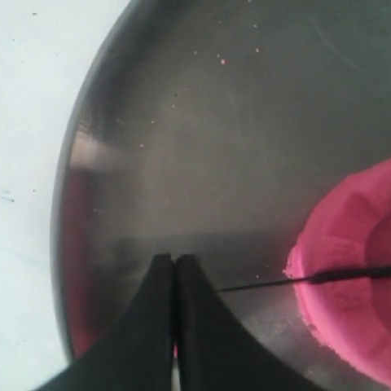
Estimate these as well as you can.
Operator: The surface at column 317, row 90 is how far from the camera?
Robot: Its depth is about 0.151 m.
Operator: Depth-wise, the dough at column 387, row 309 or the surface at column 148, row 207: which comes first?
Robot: The nearer one is the dough at column 387, row 309.
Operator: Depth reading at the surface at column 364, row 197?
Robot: Estimated at 0.117 m.
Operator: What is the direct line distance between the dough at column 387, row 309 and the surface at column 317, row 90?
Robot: They're about 0.079 m apart.
